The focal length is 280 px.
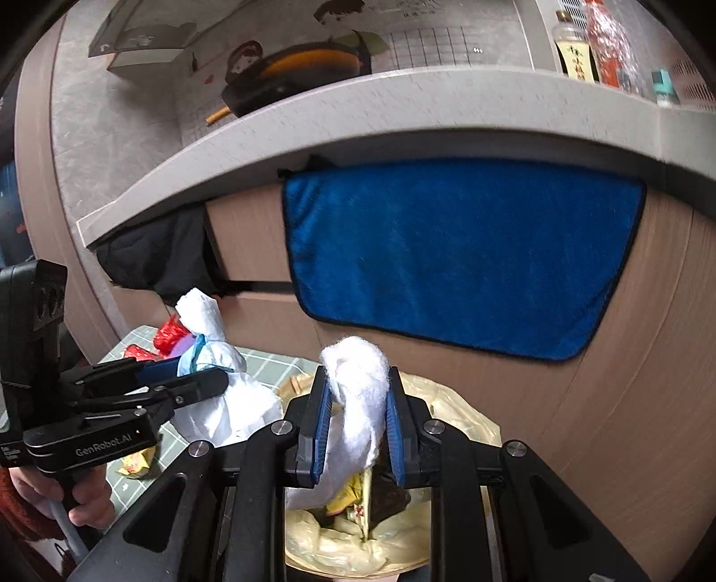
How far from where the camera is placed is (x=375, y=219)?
0.839ft

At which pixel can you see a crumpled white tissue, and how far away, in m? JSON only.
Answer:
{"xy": [358, 385], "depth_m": 0.097}

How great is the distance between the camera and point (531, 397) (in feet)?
1.005

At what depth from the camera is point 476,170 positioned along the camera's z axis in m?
0.198

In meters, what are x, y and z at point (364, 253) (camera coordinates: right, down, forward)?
(0.008, -0.052, 0.280)

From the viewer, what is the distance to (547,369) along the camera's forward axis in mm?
275

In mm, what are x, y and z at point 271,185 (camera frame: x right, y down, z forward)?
(-95, -134, 280)

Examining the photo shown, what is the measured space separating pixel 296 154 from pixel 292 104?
69mm

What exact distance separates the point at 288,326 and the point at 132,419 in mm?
316

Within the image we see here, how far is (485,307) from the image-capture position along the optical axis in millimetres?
262

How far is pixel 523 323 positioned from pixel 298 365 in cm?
32.2

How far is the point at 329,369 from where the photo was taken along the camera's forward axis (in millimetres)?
107

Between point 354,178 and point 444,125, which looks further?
point 354,178

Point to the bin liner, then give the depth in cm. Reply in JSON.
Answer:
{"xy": [452, 412], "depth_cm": 27.5}

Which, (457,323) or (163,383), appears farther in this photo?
(457,323)

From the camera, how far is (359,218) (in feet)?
0.856

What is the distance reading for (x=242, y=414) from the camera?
0.473ft

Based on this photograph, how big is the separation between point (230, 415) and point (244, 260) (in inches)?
10.20

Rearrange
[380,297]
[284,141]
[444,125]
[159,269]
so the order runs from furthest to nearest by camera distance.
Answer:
[159,269], [380,297], [284,141], [444,125]
